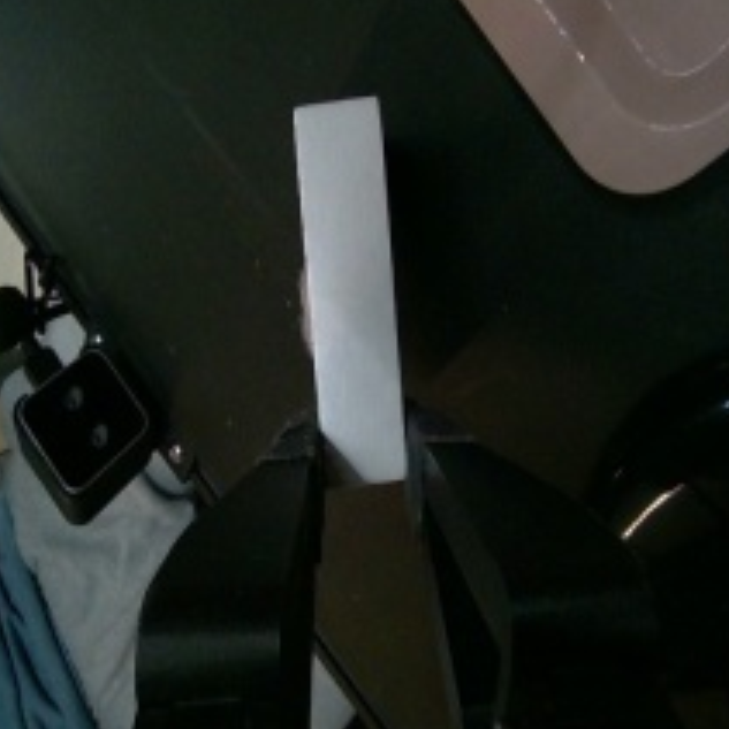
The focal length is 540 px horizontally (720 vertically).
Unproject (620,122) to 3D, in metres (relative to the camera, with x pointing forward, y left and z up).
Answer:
(0.116, -0.054, 0.038)

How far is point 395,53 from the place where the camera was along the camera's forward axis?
0.14 metres

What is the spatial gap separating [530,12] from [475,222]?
42 mm

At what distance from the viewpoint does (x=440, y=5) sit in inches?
5.34

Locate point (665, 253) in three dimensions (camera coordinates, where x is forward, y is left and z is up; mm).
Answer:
(127, -69, 19)

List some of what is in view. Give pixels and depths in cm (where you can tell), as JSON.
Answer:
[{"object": "plate", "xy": [637, 32], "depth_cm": 11.5}, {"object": "rice", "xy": [354, 274]}]

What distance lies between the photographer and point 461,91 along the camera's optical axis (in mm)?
139

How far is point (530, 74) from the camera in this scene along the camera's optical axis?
12.2 centimetres

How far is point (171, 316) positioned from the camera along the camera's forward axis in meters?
0.23

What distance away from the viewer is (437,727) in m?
0.22

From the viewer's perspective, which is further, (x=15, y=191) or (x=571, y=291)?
(x=15, y=191)

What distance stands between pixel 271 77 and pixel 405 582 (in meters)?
0.14

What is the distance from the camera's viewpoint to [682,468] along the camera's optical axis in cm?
13.1

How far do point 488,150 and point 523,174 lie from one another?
0.01m

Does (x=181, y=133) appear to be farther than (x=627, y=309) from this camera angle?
Yes

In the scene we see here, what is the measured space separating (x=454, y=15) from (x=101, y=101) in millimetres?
147

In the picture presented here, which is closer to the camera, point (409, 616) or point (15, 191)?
point (409, 616)

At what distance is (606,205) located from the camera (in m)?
0.13
